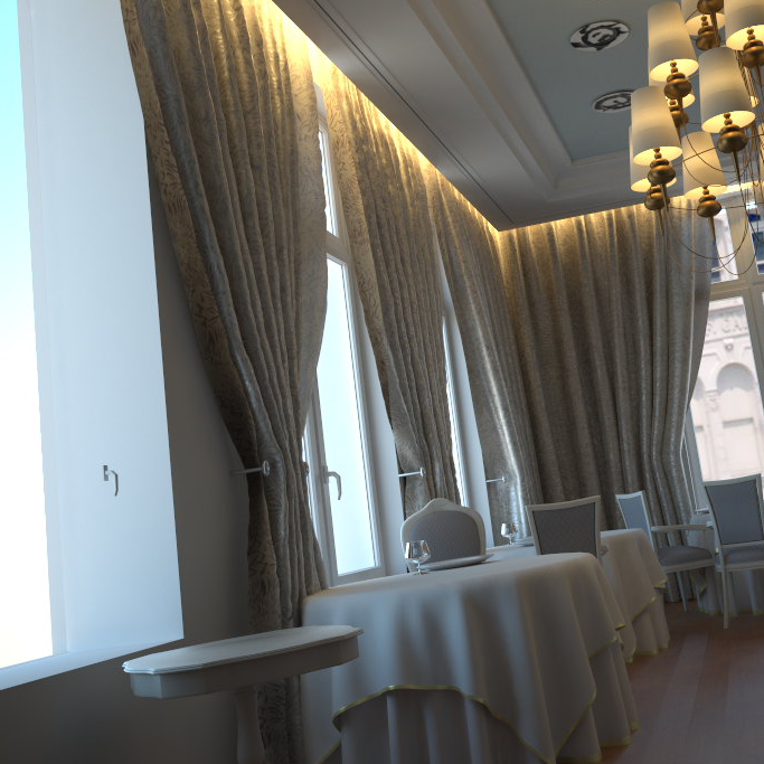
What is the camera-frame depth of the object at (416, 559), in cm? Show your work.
Edge pixels: (420, 540), (420, 574)
Physical size across the view ≈ 17.3 cm
Size in pixels = 574 - 540 = 34 px
Focal length ≈ 990 px
Distance from the camera = focal length * physical size / size in pixels = 990 * 17.3 / 34 = 503.7 cm
